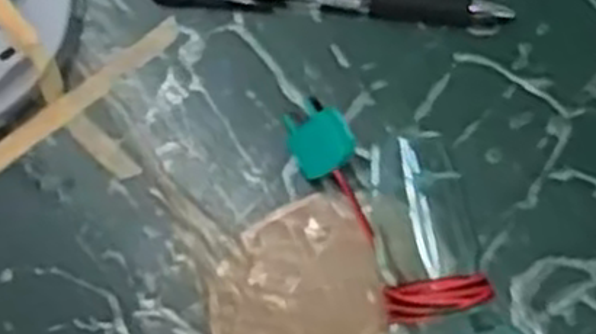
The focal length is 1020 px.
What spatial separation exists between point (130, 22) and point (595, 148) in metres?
0.18

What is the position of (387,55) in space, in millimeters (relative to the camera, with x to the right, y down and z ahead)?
(33, -41, 379)

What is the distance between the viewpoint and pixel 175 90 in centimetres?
37.8

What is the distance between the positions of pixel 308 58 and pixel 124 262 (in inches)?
3.91

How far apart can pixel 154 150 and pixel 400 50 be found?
98 mm

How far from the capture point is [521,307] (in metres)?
0.36

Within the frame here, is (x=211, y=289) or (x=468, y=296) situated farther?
(x=211, y=289)

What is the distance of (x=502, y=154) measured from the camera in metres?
0.37

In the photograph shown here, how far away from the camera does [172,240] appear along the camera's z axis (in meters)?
0.37

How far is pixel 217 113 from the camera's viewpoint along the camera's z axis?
376mm

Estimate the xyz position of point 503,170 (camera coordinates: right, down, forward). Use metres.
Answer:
(0.075, 0.001, 0.371)

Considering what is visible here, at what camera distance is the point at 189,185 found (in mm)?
372

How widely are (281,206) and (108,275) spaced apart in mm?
65

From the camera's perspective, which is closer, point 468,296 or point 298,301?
point 468,296

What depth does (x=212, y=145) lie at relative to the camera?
0.37m

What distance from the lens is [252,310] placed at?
364 mm

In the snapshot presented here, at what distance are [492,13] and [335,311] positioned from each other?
0.406ft

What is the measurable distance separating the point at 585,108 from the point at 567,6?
0.04 metres

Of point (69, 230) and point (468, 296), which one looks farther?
point (69, 230)

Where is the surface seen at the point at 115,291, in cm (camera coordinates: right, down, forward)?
(-6.4, 4.3, 36.7)

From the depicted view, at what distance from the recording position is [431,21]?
37.9cm
